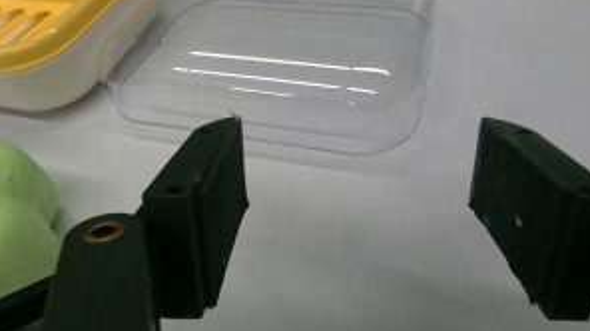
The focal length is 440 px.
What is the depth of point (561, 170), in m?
0.07
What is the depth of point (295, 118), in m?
0.17
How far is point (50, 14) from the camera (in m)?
0.23
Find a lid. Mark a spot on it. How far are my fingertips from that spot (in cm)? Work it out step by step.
Where the fingertips would meet: at (356, 158), depth ~ 11.2 cm
Lid: at (284, 44), depth ~ 20.2 cm
Forward = object depth - fingertip depth = 20.2 - 11.2 = 9.0 cm
Right of the fingertips ~ -2.7 cm
Down from the fingertips ~ -4.8 cm
Total distance = sqrt(forward**2 + right**2 + down**2) = sqrt(9.0**2 + (-2.7)**2 + (-4.8)**2) = 10.6 cm
